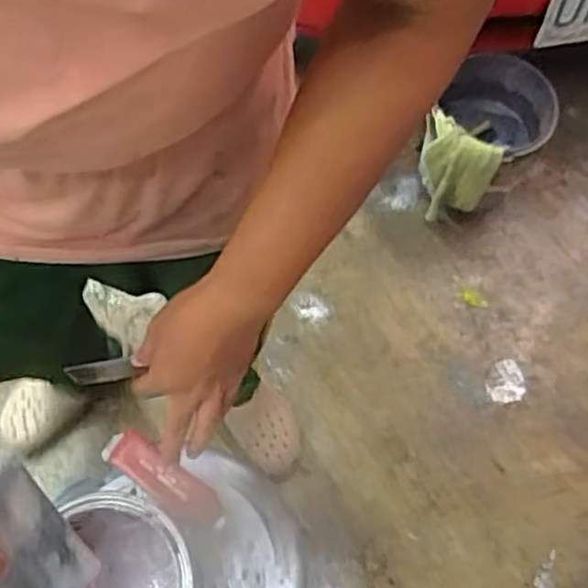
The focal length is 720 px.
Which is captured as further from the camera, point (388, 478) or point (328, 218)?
point (388, 478)

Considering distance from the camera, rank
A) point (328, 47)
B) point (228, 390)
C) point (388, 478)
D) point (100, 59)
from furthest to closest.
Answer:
point (388, 478)
point (228, 390)
point (328, 47)
point (100, 59)

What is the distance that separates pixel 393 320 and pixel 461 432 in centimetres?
26.1

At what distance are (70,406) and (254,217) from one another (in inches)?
38.66

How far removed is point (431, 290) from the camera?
1514mm

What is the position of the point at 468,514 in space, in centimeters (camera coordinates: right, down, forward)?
(31.8, 40.2, 131.1)

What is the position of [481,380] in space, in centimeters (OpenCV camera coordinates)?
(36.8, 17.1, 142.8)

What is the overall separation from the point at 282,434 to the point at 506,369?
18.40 inches

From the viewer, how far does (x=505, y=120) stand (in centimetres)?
150.2

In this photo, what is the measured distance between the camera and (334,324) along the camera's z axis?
1.454 m

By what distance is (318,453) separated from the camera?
1376 millimetres

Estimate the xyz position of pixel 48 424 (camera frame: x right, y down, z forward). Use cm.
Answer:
(-45.5, 24.1, 130.3)

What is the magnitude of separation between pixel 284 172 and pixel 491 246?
3.751ft

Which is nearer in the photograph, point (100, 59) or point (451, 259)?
point (100, 59)

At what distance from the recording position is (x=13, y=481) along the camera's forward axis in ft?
1.670

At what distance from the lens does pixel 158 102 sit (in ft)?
1.457

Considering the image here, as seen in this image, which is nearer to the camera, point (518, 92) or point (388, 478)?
point (388, 478)

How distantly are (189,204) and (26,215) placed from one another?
0.446 ft

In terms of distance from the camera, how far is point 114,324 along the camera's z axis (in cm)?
140.2

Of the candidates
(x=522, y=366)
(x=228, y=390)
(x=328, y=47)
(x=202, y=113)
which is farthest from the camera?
(x=522, y=366)

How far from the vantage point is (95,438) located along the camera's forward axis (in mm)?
1340

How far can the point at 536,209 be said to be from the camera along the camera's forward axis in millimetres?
1600

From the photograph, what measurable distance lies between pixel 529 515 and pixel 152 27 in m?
1.212
